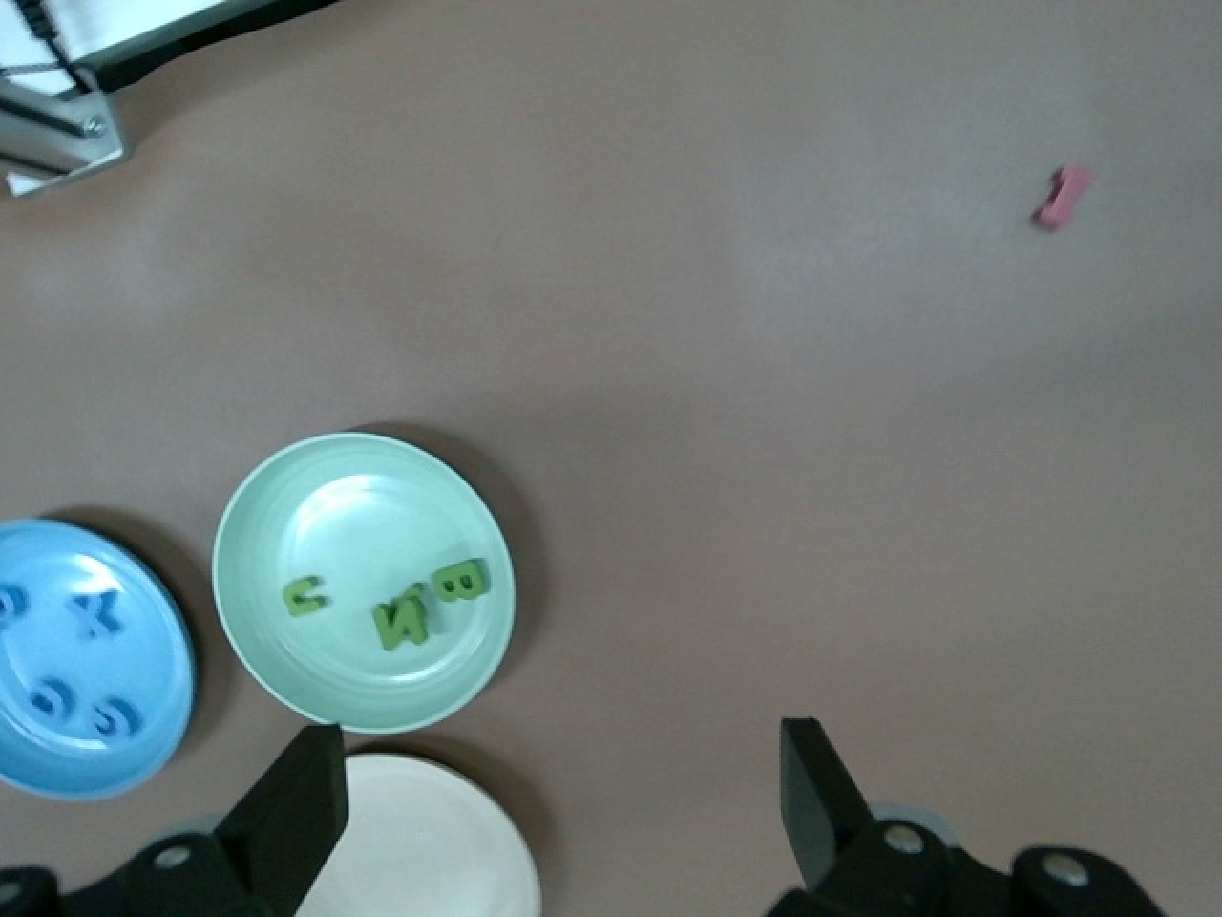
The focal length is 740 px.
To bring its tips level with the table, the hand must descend 30.7 cm.
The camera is 45.8 cm above the table.
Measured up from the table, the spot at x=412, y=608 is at 1.8 cm.
